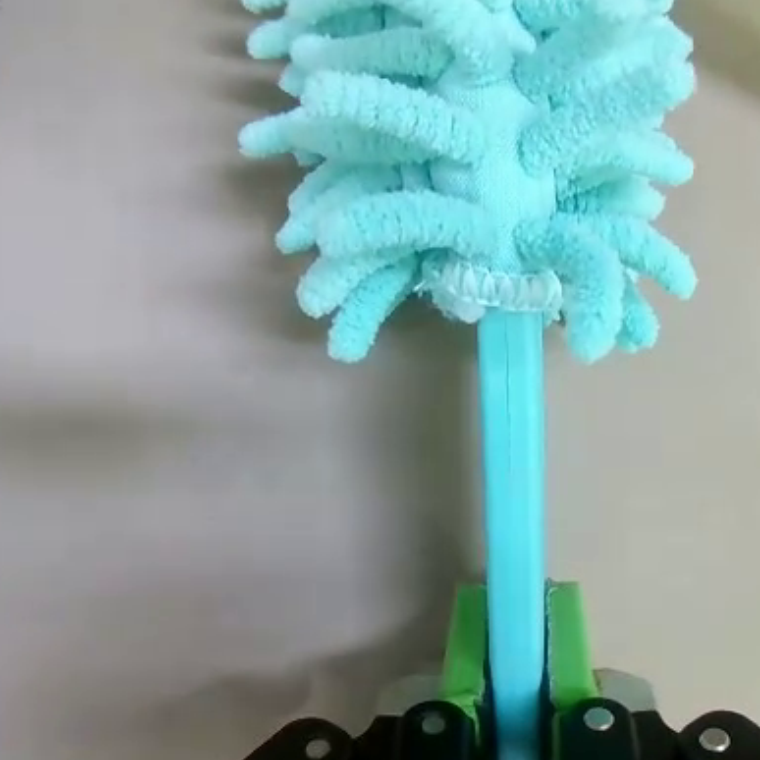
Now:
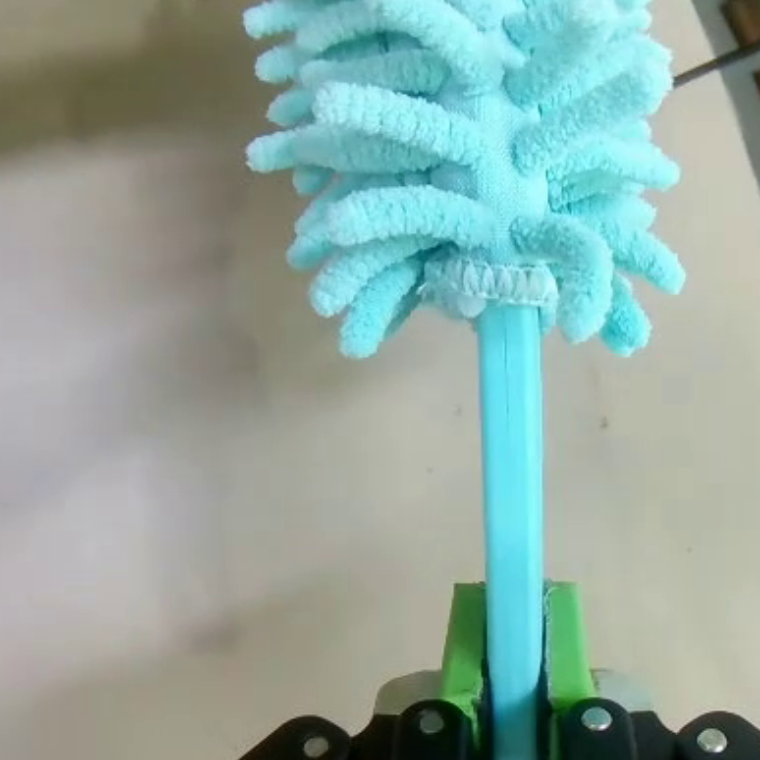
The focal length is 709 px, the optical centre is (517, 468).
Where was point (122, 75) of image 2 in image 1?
[696, 14]
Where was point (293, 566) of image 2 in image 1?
[726, 526]
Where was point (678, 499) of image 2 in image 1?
out of view
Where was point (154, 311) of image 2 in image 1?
[693, 226]
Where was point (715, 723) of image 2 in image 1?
on the gripper
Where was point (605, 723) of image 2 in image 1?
on the gripper
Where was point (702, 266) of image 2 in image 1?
out of view
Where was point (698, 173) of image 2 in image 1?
out of view
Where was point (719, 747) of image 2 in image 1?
on the gripper
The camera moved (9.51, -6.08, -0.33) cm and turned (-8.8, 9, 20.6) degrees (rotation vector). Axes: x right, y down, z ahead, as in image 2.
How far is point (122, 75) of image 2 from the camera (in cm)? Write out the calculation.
Same point in image 1: (696, 14)
Lens distortion: too large to triangulate
Depth: about 17.9 cm
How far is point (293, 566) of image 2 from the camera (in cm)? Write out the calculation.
Same point in image 1: (726, 526)
Lens distortion: too large to triangulate
Depth: about 21.0 cm
